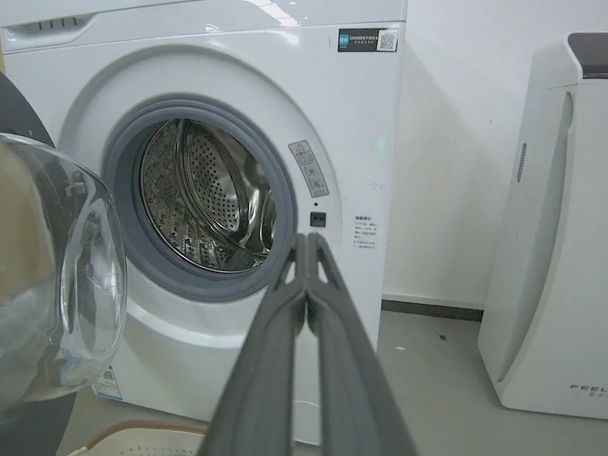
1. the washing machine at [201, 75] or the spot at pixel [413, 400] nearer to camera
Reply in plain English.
The nearer one is the washing machine at [201, 75].
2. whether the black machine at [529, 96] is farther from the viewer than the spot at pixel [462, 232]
The camera can't see the black machine from here.
